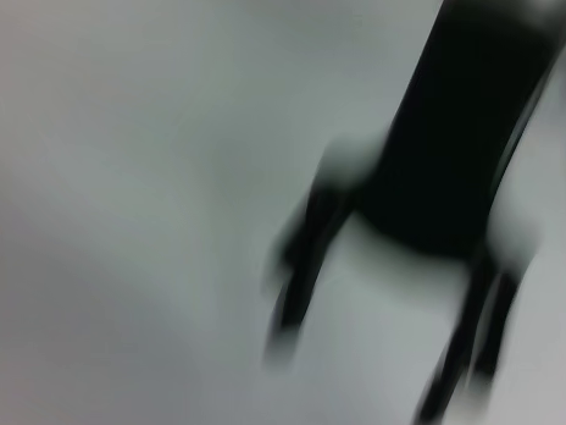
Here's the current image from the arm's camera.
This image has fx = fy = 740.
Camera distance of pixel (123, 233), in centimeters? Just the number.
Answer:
42.2
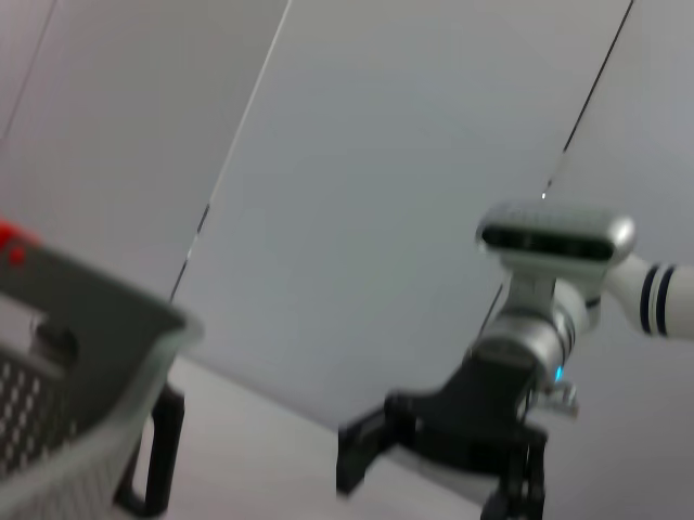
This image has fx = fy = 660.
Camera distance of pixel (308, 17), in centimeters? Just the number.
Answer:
86.1
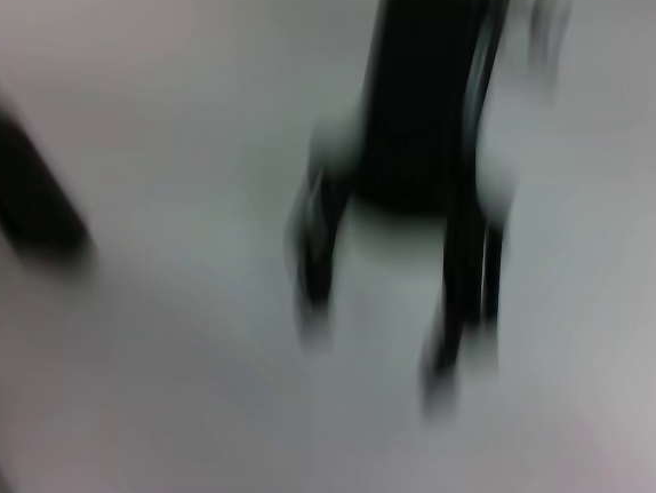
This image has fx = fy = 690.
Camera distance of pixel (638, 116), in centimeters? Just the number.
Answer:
46.7
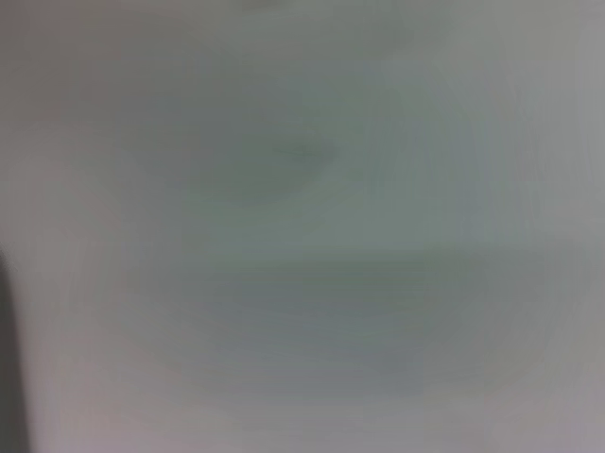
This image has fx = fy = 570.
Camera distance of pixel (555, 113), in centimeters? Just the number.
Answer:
20.7
